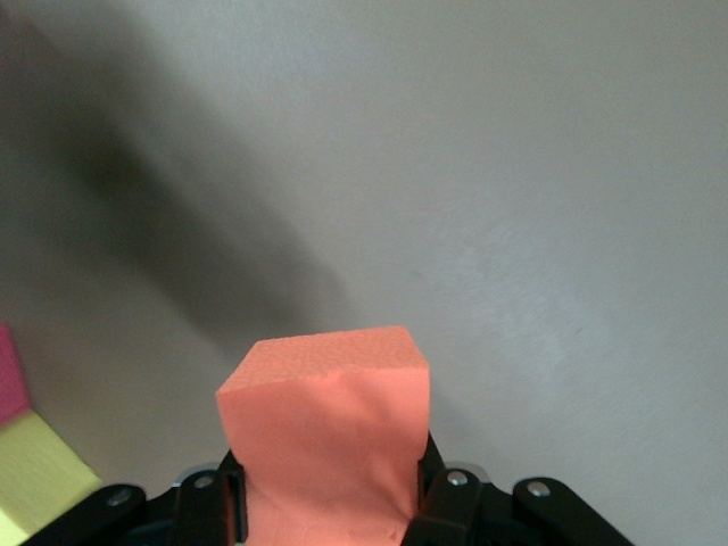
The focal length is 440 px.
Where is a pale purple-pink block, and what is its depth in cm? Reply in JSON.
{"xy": [8, 378], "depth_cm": 27.2}
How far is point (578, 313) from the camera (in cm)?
28.3
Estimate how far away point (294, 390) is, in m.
0.121
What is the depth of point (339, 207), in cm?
27.1
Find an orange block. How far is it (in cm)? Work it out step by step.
Pixel: (324, 412)
Endpoints: (226, 436), (427, 436)
Size in the image = 427 - 226 = 201 px
Actual size ≈ 5.6 cm
Distance from the camera = focal length · actual size / size in the image = 440 · 5.6 / 201 = 12.3 cm
